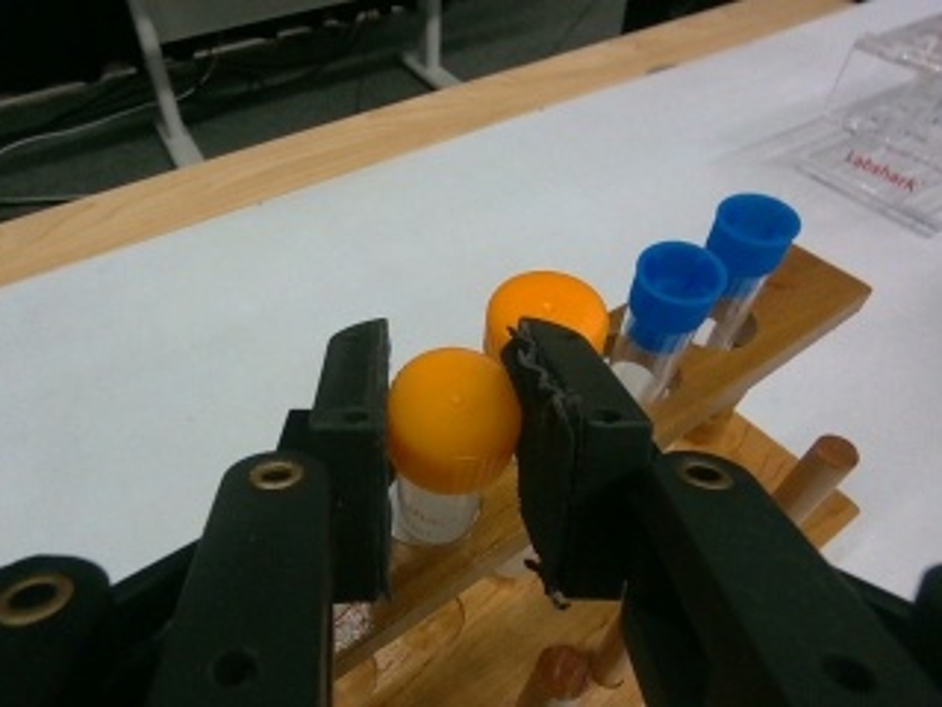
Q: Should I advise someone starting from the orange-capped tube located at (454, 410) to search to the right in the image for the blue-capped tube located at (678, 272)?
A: Yes.
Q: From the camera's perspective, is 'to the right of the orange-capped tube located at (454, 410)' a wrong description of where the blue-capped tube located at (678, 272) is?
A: No.
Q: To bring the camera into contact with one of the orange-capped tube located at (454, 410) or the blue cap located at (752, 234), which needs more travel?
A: The blue cap.
